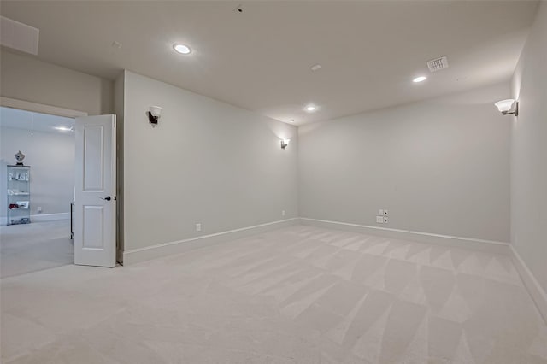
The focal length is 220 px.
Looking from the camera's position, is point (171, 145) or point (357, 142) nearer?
point (171, 145)

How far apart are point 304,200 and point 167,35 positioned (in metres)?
4.82

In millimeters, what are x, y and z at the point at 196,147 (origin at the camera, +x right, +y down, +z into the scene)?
(-1423, -637, 4125)

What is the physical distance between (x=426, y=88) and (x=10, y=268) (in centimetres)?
693

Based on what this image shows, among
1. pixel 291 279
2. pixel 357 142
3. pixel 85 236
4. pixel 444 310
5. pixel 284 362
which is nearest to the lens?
pixel 284 362

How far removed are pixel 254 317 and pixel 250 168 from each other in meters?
3.55

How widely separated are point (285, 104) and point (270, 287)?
3.57 metres

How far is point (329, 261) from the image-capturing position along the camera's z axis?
11.0 feet

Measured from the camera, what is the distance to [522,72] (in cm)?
281

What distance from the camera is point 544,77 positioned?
2.04m

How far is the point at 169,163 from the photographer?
148 inches

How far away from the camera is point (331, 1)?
2.02 metres

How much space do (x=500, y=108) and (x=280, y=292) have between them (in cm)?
395

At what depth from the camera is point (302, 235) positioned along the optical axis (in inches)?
197

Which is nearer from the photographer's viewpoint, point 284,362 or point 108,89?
point 284,362

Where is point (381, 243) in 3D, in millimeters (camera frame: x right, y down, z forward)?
(2083, 1178, 4320)

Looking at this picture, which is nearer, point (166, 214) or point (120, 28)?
point (120, 28)

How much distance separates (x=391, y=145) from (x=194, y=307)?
4.68 meters

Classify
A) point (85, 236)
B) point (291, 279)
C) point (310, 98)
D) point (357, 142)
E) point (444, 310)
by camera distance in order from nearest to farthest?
point (444, 310)
point (291, 279)
point (85, 236)
point (310, 98)
point (357, 142)

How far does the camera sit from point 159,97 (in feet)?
11.9

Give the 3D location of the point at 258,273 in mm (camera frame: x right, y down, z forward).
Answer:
(-196, 1193, 2938)

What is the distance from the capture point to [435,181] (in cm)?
426

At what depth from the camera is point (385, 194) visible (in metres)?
4.87
